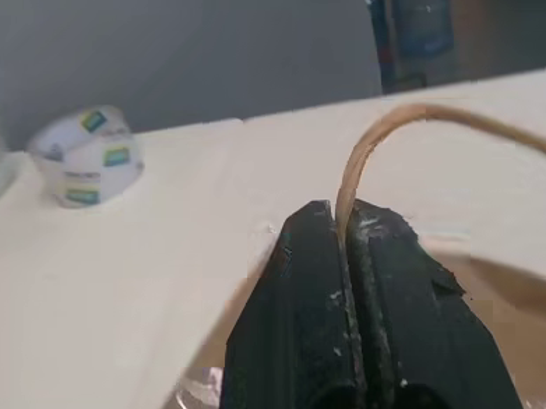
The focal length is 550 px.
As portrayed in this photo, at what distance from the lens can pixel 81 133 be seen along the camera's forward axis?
20.68 inches

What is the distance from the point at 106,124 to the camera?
1.692 ft

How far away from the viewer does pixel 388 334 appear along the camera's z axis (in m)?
0.064

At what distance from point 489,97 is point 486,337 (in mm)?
429

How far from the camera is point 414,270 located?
73mm

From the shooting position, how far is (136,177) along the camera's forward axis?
1.711 feet

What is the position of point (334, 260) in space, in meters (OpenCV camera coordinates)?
(0.008, 0.007, 0.074)

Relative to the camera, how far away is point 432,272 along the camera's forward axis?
0.075m

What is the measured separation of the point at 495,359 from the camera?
2.51 inches

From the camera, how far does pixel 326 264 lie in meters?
0.073

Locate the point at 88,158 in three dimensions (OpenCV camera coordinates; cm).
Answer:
(-16.2, -4.1, 48.6)

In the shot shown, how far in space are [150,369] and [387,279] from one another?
0.288 metres

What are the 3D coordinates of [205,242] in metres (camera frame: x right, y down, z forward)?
(-0.050, 0.028, 0.419)

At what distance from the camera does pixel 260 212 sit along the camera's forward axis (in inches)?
16.97
